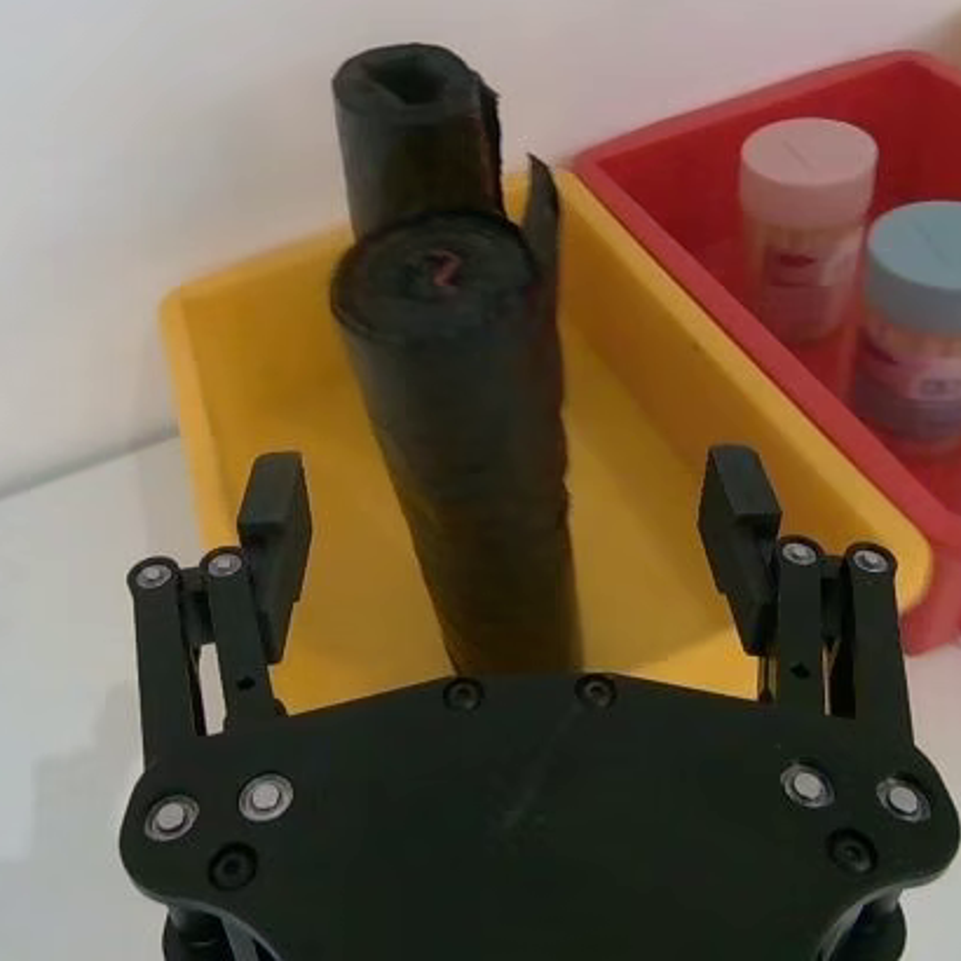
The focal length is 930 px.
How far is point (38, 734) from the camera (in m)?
0.308
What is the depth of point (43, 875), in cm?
27.5
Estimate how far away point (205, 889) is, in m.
0.101
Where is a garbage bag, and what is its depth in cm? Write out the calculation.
Pixel: (479, 448)
Edges: (373, 425), (560, 415)
Size in pixels = √((560 − 373)² + (425 − 415)²) = 187 px
Physical size ≈ 4.1 cm
Depth = focal length × physical size / size in pixels = 930 × 4.1 / 187 = 20.4 cm
